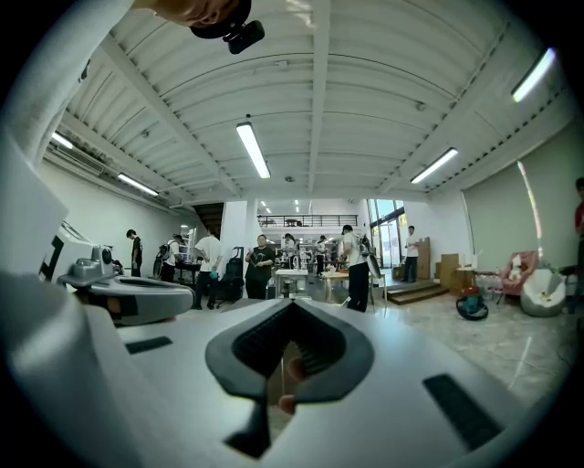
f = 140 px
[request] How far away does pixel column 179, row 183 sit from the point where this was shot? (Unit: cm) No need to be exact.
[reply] Pixel column 179, row 183 sits about 252 cm away.
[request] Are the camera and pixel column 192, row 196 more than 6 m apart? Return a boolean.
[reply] False
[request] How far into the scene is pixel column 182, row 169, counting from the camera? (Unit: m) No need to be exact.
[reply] Around 2.11 m.
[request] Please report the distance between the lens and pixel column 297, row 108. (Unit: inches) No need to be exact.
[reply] 49 in.
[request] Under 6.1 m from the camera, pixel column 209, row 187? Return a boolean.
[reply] True
